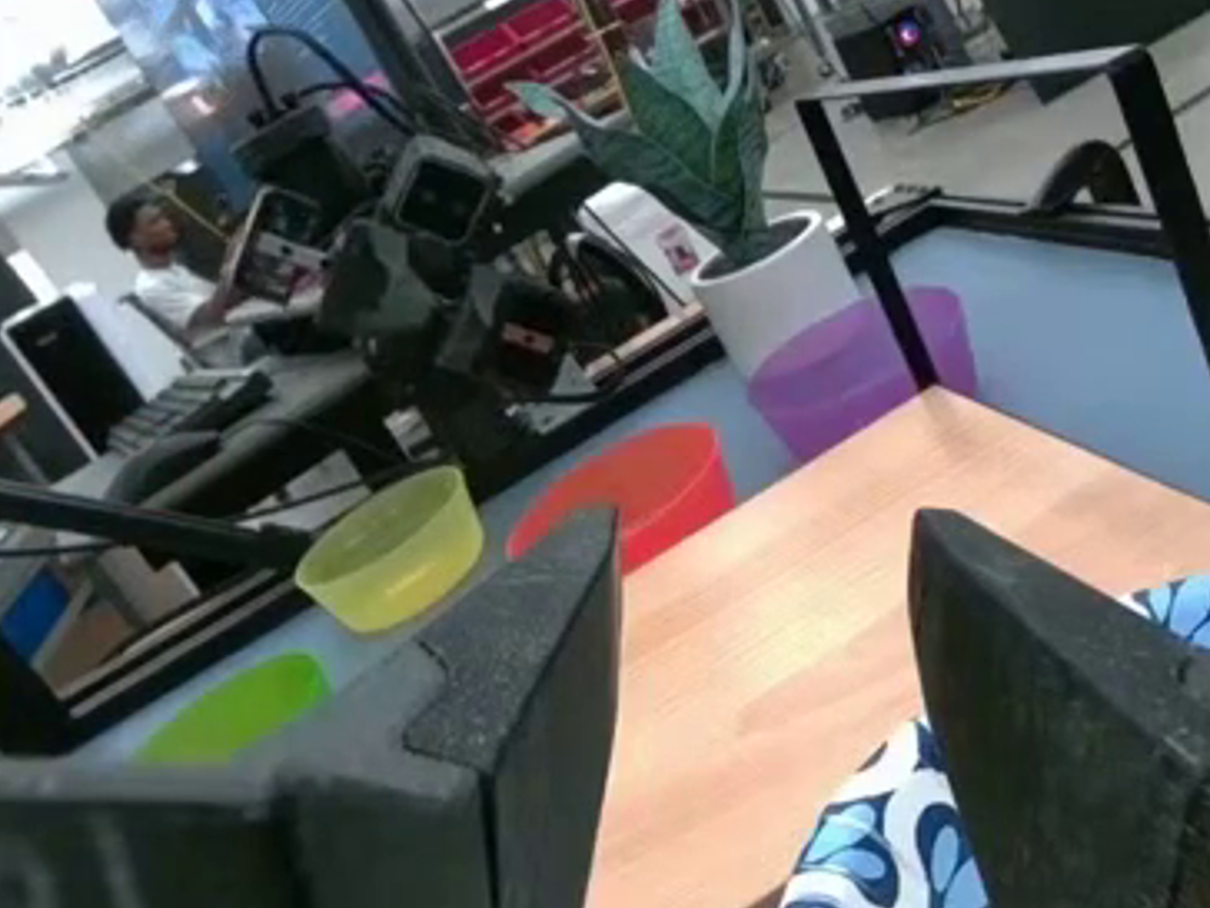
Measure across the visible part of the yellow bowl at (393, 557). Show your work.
Physical span ≈ 10.8 cm
Edge pixels: (314, 595), (474, 514)
Span in pixels = √((474 - 314)² + (595 - 514)²) = 179 px
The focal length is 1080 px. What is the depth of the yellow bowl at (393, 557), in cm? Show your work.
Depth = focal length × physical span / span in pixels = 1080 × 10.8 / 179 = 65.2 cm
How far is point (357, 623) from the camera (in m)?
0.652
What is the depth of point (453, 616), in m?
0.078
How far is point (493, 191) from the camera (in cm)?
62.7
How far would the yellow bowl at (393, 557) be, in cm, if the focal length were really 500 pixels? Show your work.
Depth = focal length × physical span / span in pixels = 500 × 10.8 / 179 = 30.2 cm
